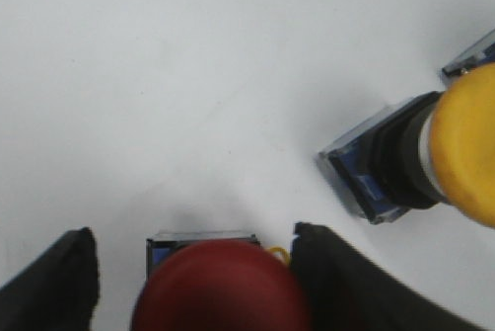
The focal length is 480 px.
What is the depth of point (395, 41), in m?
0.189
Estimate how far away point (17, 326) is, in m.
0.070
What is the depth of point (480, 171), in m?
0.108
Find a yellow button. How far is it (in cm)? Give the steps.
Position in the image: (468, 129)
Endpoints: (468, 74), (468, 214)
Apparent size = 214 - 74 = 140 px
Physical size ≈ 3.2 cm
Distance from the camera = focal length · physical size / apparent size = 480 · 3.2 / 140 = 11.0 cm
